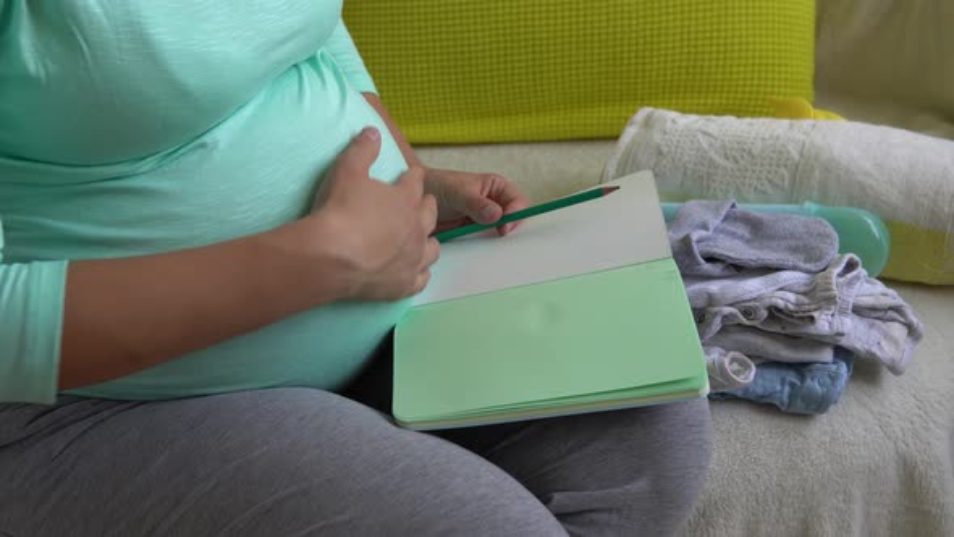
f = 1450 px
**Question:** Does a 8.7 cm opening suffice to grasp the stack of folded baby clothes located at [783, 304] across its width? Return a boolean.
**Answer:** False

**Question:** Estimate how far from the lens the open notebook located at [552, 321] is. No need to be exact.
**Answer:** About 103 cm

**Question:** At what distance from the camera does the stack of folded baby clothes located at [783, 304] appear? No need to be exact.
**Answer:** About 111 cm

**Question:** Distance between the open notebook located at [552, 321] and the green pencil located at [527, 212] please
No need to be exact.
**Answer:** About 13 cm

